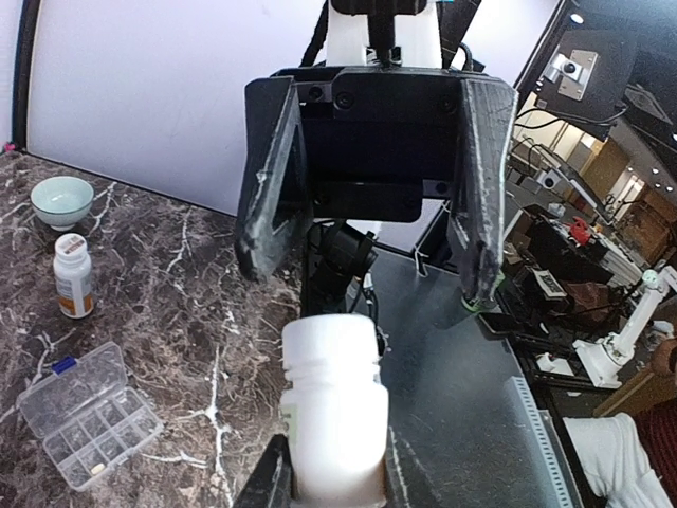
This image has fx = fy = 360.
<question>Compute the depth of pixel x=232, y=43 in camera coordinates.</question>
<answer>57.6 cm</answer>
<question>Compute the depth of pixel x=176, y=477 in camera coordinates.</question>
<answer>30.8 cm</answer>
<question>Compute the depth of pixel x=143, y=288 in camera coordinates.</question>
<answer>48.2 cm</answer>
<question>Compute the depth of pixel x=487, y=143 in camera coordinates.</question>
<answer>9.8 cm</answer>
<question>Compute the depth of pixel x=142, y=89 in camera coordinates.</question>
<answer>60.9 cm</answer>
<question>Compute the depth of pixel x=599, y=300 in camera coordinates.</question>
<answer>301.4 cm</answer>
